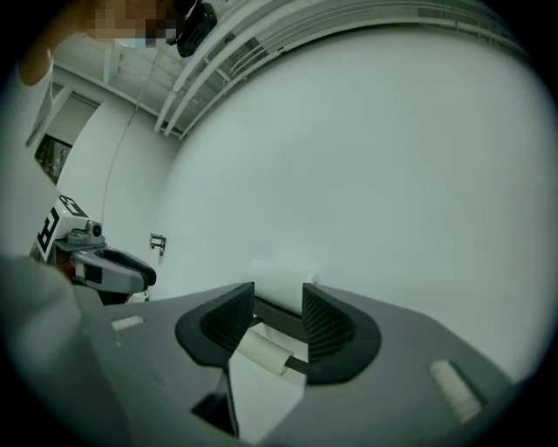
Estimate how far from the lens pixel (300, 189) is.
=> 265 millimetres
Pick the nearer of pixel (288, 156) and pixel (368, 163).
=> pixel (368, 163)
Camera-to-pixel (282, 163) range?
=> 317 millimetres
Is pixel (337, 102) located more distant from the camera compared to pixel (358, 248)? Write 1 for yes and 0 for no.
=> 1
